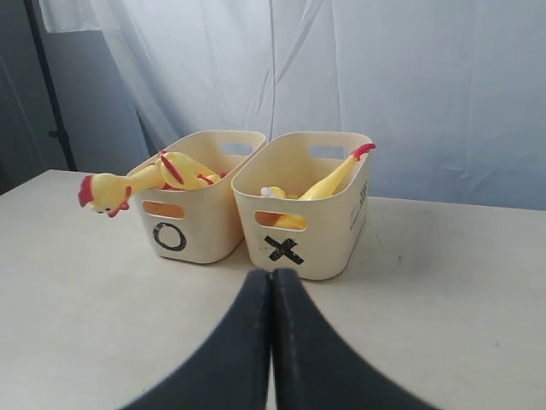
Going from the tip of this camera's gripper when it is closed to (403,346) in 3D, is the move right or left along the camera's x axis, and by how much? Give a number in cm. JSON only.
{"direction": "right", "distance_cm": 15.6}

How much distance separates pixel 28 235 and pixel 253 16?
0.657 meters

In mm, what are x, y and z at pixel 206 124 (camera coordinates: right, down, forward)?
(-181, -171, 1149)

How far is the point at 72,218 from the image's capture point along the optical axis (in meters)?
0.900

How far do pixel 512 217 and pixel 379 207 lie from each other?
0.702ft

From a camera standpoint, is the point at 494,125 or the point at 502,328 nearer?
the point at 502,328

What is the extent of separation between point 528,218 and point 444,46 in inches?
12.97

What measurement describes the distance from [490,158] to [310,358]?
857 mm

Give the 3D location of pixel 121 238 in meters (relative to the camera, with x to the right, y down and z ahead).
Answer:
(-0.284, 0.098, 0.798)

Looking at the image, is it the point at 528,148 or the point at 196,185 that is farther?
the point at 528,148

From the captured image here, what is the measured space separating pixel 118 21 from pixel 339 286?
0.939m

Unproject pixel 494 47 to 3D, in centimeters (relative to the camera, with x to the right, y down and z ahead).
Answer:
(38.1, -23.9, 72.8)

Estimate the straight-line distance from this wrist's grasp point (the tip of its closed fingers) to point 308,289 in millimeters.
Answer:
504

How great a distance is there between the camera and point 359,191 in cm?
64.3

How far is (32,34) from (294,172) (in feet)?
3.293

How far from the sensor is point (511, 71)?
2.402ft

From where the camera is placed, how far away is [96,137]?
4.803 feet

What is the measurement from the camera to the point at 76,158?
157.0cm

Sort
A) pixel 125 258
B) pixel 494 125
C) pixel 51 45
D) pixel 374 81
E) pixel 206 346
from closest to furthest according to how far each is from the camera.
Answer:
pixel 206 346, pixel 125 258, pixel 494 125, pixel 374 81, pixel 51 45

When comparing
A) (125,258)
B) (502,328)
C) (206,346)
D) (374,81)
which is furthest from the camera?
(374,81)

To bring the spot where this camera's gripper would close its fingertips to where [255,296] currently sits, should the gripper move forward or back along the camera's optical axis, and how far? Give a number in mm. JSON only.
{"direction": "back", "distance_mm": 22}

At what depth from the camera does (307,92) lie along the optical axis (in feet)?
3.087

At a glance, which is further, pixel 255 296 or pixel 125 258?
pixel 125 258

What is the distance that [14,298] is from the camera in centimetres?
67.9

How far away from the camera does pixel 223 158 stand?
0.848 meters

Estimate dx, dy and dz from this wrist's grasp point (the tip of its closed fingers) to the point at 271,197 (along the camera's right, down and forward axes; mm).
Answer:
(0, -17, 443)

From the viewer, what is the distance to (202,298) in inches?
24.33
